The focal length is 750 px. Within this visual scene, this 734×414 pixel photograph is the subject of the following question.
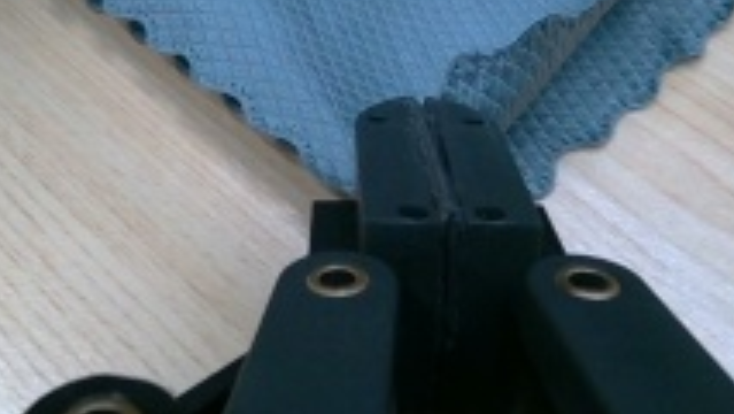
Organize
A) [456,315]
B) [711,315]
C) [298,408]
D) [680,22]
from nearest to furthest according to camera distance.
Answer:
[298,408] < [456,315] < [711,315] < [680,22]

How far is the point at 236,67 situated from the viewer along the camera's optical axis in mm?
128

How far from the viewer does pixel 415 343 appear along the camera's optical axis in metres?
0.080

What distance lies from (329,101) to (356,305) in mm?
58

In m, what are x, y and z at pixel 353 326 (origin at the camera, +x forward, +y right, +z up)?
(0.066, -0.001, -0.010)

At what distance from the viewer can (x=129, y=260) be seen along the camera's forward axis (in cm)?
12.3

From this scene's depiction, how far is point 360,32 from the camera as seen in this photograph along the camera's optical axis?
0.440 feet

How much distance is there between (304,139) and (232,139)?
0.017 m

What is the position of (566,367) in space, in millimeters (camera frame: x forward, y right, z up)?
(64, 17, -13)

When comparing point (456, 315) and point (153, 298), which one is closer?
point (456, 315)

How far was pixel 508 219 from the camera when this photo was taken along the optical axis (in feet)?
0.250

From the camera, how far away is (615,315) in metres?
0.067

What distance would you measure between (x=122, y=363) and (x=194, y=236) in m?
0.023

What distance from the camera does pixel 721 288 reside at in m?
0.118

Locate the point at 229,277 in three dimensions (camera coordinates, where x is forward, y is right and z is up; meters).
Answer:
(0.121, -0.022, -0.011)

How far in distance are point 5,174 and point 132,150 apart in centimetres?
2.3

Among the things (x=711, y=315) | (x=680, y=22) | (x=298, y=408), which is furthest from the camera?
(x=680, y=22)

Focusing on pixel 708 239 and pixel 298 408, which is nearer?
pixel 298 408

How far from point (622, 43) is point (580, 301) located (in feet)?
0.284

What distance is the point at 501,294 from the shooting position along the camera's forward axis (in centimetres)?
7.8

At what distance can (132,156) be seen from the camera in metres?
0.133

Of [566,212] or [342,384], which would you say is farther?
[566,212]
